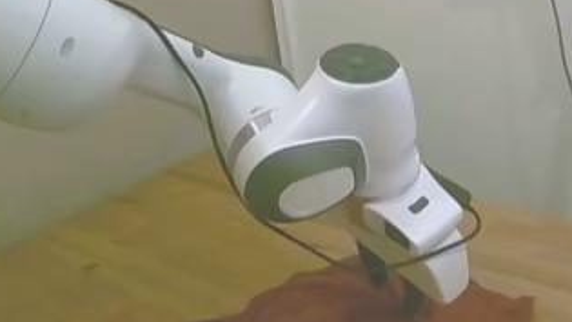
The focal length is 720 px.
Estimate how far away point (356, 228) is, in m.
0.768
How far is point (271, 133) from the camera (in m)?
0.606
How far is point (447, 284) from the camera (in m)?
0.675
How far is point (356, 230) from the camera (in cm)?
77.0
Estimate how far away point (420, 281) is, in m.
0.707
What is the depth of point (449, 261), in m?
0.669
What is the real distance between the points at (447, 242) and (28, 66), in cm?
41.0
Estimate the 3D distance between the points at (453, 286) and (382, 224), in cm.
9.2
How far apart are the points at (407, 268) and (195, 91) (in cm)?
27.6
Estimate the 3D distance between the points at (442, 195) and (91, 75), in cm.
35.5
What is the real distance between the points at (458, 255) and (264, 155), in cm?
22.0
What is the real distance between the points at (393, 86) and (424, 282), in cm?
21.9
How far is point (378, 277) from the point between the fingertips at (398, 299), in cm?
3.4
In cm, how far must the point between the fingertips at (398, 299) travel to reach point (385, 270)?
3.5
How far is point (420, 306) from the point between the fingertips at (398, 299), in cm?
3.9
